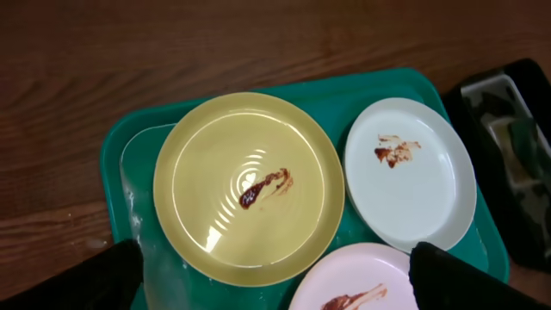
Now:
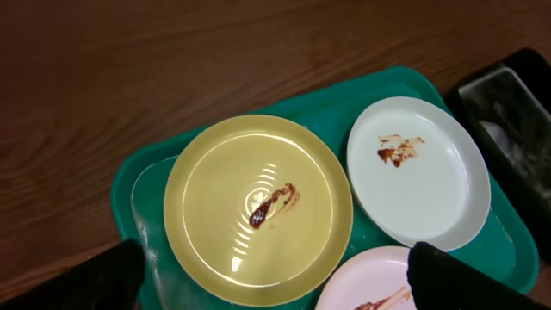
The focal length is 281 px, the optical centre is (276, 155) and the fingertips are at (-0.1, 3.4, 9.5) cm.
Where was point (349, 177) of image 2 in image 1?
[345, 171]
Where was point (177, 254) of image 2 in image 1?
[163, 224]
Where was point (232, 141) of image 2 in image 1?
[233, 117]
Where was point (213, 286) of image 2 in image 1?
[194, 259]
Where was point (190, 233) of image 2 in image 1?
[178, 206]
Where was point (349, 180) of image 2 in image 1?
[344, 174]
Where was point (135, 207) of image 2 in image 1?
[124, 170]
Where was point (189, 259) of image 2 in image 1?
[174, 231]
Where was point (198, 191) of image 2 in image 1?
[191, 164]
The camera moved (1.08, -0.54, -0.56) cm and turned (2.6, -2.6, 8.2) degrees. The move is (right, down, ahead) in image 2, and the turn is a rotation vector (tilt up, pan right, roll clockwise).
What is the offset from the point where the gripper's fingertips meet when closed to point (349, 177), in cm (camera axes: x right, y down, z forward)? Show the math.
Match in image 1: (345, 171)
Lens distortion: small
With the camera's turn undone = (345, 171) rotated by (-2.6, 2.6, -8.2) degrees = (361, 173)
Disparity in x = 361 - 349 = 12 px
Pixels from centre = 361 - 276 = 85 px
Depth = (focal length * move right - pixels from centre * move ahead) / disparity = (281 * 1.08 - 85 * (-0.56)) / 12 = (303.48 - (-47.6)) / 12 = 351.08 / 12 = 29.3 cm
Right of the camera = (x - centre x) * depth / focal length = (349 - 276) * 29.3 / 281 = 7.6 cm
Down from the camera = (y - centre y) * depth / focal length = (177 - 155) * 29.3 / 281 = 2.3 cm
From the fingertips = (right, down, depth) - fingertips = (7.6, 2.3, 29.3) - (-0.1, 3.4, 9.5) = (7.7, -1.1, 19.8) cm
Is that point where the fingertips would close? no
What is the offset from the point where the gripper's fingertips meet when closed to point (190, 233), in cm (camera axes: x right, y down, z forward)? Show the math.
Match in image 1: (178, 206)
Lens distortion: small
With the camera's turn undone = (178, 206) rotated by (-2.6, 2.6, -8.2) degrees = (200, 231)
Disparity in x = 200 - 190 = 10 px
Pixels from centre = 200 - 276 = -76 px
Depth = (focal length * move right - pixels from centre * move ahead) / disparity = (281 * 1.08 - (-76) * (-0.56)) / 10 = (303.48 - 42.56) / 10 = 260.92 / 10 = 26.1 cm
Right of the camera = (x - centre x) * depth / focal length = (190 - 276) * 26.1 / 281 = -8.0 cm
Down from the camera = (y - centre y) * depth / focal length = (233 - 155) * 26.1 / 281 = 7.2 cm
From the fingertips = (right, down, depth) - fingertips = (-8.0, 7.2, 26.1) - (-0.1, 3.4, 9.5) = (-7.9, 3.8, 16.6) cm
Is that point where the fingertips would close? no
